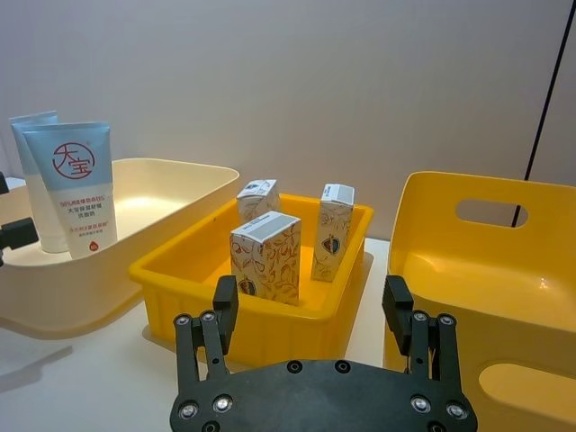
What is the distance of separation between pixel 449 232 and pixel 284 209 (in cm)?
21.9

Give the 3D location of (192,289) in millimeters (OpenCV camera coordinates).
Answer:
(-75, 56, 271)

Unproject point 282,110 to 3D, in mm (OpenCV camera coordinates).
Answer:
(-11, -155, 515)

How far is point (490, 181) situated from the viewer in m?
0.42

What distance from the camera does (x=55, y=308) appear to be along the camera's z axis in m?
0.31

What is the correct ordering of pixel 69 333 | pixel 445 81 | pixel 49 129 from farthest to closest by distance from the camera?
pixel 445 81 → pixel 49 129 → pixel 69 333

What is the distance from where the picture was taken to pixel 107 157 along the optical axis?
38.5 centimetres

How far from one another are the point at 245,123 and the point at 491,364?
1.492ft

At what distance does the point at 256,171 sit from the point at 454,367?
471 mm

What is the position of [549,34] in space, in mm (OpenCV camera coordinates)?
(280, -196, 377)

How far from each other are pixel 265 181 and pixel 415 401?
1.099ft

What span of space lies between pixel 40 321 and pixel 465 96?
511 mm

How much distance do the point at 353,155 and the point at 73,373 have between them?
405mm

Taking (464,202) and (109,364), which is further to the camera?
(464,202)

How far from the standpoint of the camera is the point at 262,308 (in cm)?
25.1

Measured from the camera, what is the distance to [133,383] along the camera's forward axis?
27.6cm

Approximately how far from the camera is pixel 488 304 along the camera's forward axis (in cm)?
39.1

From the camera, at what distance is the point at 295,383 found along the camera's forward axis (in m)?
0.12

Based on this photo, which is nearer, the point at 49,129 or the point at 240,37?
the point at 49,129

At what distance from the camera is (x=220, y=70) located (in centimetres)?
52.6

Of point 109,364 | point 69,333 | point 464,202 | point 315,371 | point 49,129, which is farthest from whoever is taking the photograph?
point 464,202

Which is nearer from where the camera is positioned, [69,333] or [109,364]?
[109,364]

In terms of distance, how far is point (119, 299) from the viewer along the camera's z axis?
0.35 metres
